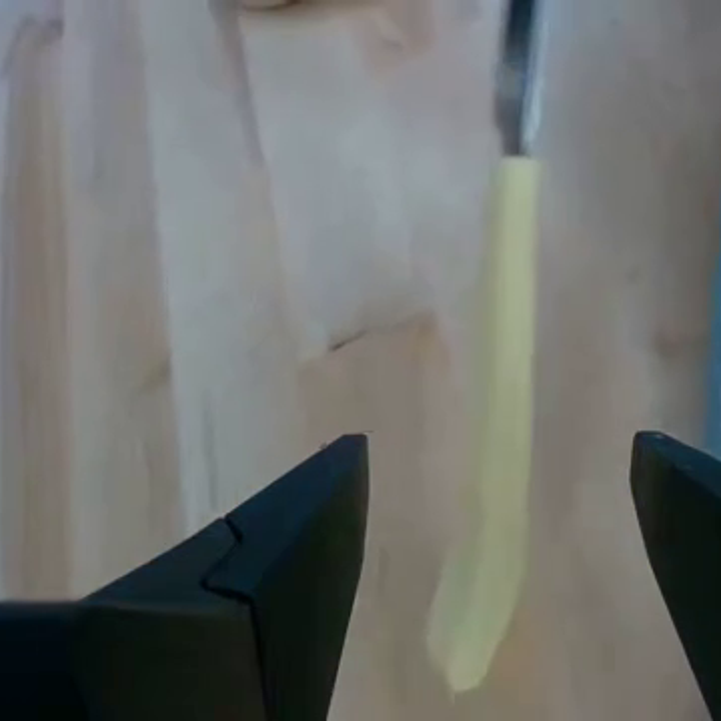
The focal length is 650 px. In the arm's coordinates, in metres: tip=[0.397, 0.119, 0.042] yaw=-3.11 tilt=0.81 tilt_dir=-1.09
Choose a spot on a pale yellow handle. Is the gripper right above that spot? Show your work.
Pale yellow handle: pixel (483, 571)
Going straight down, the gripper lands at: (582, 503)
Offset right in the image ≈ -0.024 m
Offset up in the image ≈ -0.015 m
Image right, in the arm's axes = (cos(yaw), sin(yaw)) = (cos(-3.11), sin(-3.11)) = (-1.000, -0.032)
Image up, in the arm's axes = (-sin(yaw), cos(yaw)) = (0.032, -1.000)
Move = offset right · image right + offset up · image up = -0.024 · (-1.000, -0.032) + (-0.015) · (0.032, -1.000) = (0.024, 0.016) m
Target = tip + move = (0.397, 0.119) + (0.024, 0.016) = (0.421, 0.135) m
Length of the move = √(0.024² + 0.016²) = 0.029 m
Lined up (within 0.02 m)? 0.029 ≥ 0.02, so no
